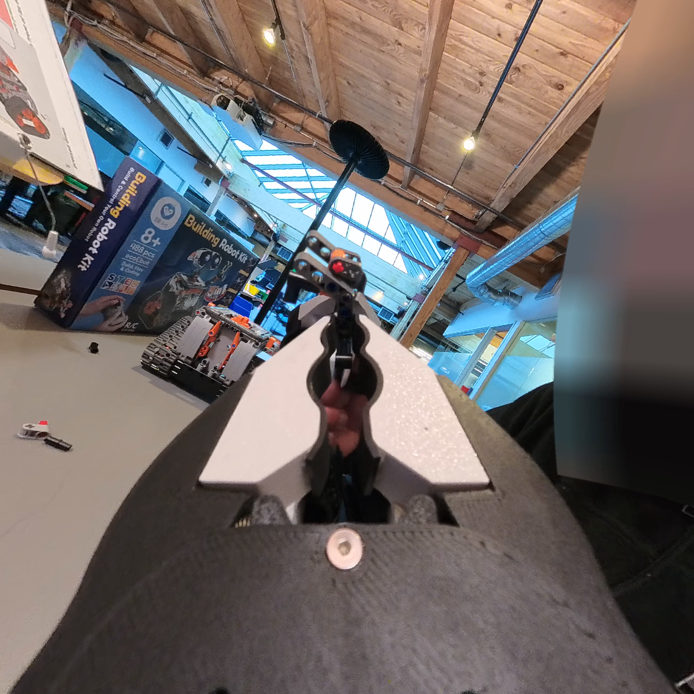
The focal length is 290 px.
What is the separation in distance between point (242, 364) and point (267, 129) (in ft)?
18.208

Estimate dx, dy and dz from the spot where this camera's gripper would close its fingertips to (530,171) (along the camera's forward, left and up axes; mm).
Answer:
(2655, -1765, 1680)

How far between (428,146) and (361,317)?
4.432 meters

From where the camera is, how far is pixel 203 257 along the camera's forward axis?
19.70 inches

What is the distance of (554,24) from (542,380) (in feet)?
11.013

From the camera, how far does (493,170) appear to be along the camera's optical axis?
11.270 ft

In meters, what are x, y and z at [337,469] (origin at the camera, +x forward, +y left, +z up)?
(0.285, 0.009, -0.120)

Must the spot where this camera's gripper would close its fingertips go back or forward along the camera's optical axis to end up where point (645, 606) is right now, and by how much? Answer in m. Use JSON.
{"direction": "forward", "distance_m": 0.029}

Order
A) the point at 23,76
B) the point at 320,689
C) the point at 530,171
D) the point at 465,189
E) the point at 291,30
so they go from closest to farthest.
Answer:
1. the point at 320,689
2. the point at 23,76
3. the point at 530,171
4. the point at 291,30
5. the point at 465,189

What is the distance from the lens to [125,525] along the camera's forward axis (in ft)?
0.183

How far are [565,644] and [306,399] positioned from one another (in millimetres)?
66

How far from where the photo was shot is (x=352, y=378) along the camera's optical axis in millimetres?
237

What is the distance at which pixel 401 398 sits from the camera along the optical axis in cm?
8.5

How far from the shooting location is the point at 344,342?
145 millimetres

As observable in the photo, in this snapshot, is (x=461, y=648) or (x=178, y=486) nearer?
(x=461, y=648)

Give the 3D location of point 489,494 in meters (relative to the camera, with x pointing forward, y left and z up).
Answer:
(0.061, -0.030, -0.031)

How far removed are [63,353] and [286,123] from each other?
213.13 inches

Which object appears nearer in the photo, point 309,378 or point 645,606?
point 309,378

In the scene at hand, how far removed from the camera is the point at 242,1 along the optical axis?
3.226m

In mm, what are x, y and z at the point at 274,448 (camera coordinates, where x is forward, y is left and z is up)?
(71, 18, -24)

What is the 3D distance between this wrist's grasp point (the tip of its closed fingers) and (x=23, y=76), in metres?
0.406

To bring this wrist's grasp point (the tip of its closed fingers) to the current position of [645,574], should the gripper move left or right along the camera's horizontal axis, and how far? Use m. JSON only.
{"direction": "right", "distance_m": 0.196}

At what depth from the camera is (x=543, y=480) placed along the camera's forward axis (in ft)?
0.209

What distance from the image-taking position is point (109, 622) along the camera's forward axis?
0.041 m

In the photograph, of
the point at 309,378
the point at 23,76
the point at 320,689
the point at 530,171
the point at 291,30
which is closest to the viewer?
the point at 320,689

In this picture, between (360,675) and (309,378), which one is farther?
(309,378)

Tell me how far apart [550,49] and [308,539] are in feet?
11.071
